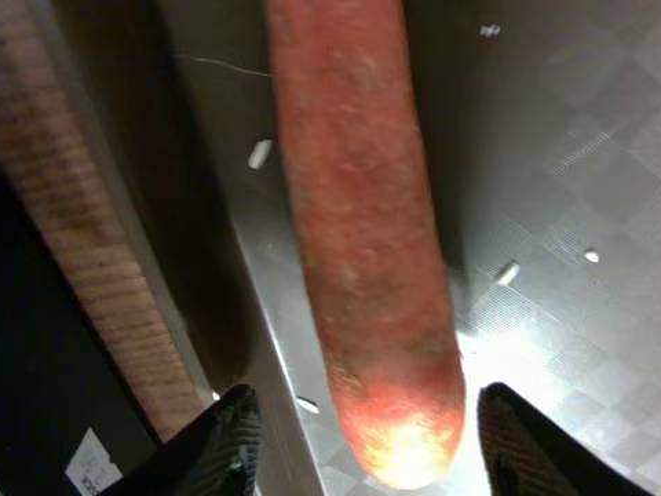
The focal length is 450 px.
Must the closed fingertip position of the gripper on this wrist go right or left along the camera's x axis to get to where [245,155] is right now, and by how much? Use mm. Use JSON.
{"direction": "left", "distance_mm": 24}

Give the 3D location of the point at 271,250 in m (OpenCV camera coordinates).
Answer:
(-0.013, 0.000, 0.100)

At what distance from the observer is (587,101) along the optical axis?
8.0cm

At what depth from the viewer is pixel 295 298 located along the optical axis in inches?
4.14

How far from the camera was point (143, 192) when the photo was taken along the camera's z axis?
98mm

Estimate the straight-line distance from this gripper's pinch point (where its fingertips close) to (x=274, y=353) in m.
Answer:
0.03

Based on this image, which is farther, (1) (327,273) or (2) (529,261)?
(2) (529,261)

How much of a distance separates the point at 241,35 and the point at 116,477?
0.10 m

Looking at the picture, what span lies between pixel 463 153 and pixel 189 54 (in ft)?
0.18

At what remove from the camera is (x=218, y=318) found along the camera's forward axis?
0.11m

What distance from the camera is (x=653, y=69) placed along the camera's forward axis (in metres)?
0.08

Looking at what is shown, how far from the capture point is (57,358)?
4.00 inches

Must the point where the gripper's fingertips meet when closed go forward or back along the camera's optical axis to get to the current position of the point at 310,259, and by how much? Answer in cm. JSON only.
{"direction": "back", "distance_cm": 1.8}

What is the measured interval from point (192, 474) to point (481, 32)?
0.278 feet

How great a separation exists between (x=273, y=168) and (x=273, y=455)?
0.08 m

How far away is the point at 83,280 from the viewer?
109 mm

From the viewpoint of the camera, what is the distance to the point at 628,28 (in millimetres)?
74

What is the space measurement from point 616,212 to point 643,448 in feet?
0.24

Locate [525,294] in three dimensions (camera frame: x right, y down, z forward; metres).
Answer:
(0.045, 0.011, 0.099)

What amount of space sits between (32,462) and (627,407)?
0.446 ft

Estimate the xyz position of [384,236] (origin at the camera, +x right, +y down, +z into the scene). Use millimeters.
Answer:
(9, -2, 71)

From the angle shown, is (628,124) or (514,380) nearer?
(628,124)

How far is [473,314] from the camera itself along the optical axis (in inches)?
4.05

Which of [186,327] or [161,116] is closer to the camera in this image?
[161,116]

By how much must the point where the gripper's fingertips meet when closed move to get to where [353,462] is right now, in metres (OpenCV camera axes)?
(-0.001, 0.027, 0.032)
